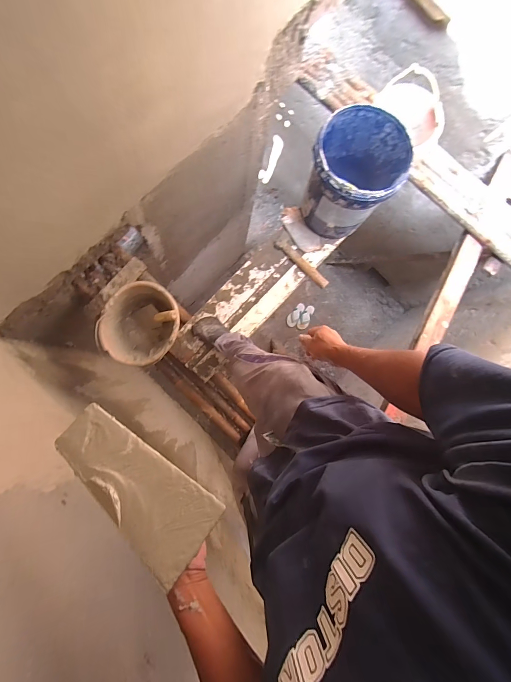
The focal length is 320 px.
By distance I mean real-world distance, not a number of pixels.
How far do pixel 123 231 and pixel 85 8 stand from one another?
0.639 metres

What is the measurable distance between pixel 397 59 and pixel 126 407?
1964 mm

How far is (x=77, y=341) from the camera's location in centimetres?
147.4

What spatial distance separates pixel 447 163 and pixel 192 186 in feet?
3.426

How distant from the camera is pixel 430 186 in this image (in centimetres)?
138.6

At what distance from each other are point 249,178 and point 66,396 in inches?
51.98

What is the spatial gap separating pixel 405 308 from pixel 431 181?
4.332ft

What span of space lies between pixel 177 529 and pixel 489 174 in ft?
5.957

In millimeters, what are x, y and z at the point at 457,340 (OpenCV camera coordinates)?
(1038, -4, 1639)

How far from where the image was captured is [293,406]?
565 mm

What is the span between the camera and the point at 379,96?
124.7 cm

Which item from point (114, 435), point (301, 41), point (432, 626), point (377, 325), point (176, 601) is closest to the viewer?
point (432, 626)

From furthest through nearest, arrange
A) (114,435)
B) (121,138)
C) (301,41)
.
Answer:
(301,41), (121,138), (114,435)

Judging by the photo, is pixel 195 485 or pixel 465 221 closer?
pixel 195 485

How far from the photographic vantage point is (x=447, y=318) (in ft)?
4.251

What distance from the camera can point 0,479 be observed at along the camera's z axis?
23.78 inches

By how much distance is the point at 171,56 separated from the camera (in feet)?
2.462

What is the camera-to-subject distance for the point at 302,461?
427 mm

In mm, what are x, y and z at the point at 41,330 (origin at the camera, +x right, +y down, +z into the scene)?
(-829, -42, 1231)

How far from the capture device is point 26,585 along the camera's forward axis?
1.621 ft

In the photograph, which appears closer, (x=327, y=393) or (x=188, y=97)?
(x=327, y=393)

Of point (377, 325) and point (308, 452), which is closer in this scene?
point (308, 452)

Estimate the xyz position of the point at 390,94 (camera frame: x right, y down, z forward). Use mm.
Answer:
(505, -923, 1193)
